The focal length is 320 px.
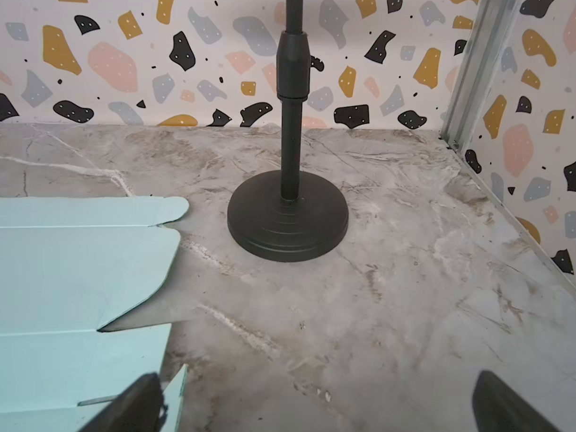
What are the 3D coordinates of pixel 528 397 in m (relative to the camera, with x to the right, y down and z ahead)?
(0.149, 0.104, 0.186)

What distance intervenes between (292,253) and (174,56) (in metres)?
0.327

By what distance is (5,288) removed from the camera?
9.44 inches

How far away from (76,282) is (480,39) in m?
0.523

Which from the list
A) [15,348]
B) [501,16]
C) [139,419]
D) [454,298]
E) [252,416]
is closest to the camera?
[139,419]

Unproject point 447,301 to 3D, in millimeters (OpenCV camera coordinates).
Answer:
(124, 62, 239)

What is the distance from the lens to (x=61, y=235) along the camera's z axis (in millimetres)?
281

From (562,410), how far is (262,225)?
0.758 ft

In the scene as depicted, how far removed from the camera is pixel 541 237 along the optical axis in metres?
0.354

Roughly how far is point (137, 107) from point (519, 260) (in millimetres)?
502

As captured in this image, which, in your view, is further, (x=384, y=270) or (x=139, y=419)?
(x=384, y=270)

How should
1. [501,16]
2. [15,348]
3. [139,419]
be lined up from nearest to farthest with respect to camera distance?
[139,419], [15,348], [501,16]

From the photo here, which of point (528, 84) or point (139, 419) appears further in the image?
point (528, 84)

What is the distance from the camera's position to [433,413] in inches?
7.11

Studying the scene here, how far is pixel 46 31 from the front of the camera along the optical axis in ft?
1.369

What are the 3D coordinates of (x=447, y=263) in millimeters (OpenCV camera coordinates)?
(139, 38, 267)

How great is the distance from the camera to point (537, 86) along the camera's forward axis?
0.357 metres

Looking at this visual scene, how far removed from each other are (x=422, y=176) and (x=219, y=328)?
0.281m

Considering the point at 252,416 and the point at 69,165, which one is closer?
the point at 252,416

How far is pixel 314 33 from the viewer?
42.4 centimetres

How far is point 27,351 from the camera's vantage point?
0.207 m

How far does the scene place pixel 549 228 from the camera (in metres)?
0.342

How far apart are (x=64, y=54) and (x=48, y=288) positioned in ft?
1.084
